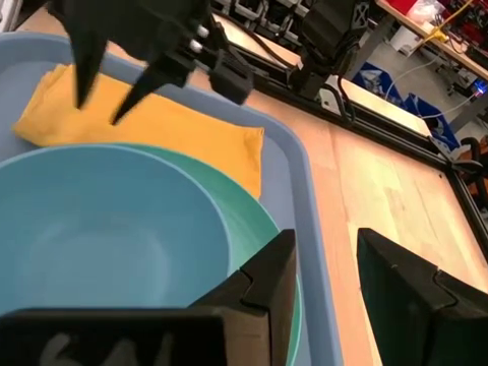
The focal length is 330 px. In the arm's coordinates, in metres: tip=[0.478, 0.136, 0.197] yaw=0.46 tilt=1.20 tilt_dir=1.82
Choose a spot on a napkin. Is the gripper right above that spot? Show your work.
Napkin: pixel (170, 128)
Where the gripper would land: below the picture
Gap right in the picture ≈ -0.074 m
Gap up in the picture ≈ 0.243 m
Picture right, in the arm's axes = (cos(yaw), sin(yaw)) = (cos(0.46), sin(0.46)) = (0.896, 0.444)
Picture up, in the arm's axes = (-sin(yaw), cos(yaw)) = (-0.444, 0.896)
Move = gap right * picture right + gap up * picture up = -0.074 * (0.896, 0.444) + 0.243 * (-0.444, 0.896) = (-0.174, 0.185) m
Goal = tip + move = (0.478, 0.136) + (-0.174, 0.185) = (0.304, 0.321) m
Length of the move = sqrt((-0.174)^2 + 0.185^2) = 0.254 m
Lined up (within 0.02 m)? 0.254 >= 0.02, so no
